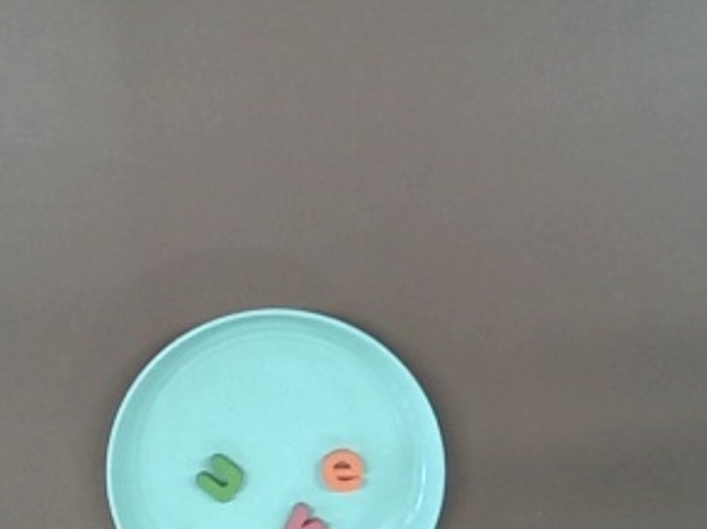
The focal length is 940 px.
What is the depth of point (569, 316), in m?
0.559
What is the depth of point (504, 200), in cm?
54.9
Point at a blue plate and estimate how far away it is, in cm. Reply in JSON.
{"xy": [263, 389], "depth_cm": 56.0}
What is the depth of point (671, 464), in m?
0.571
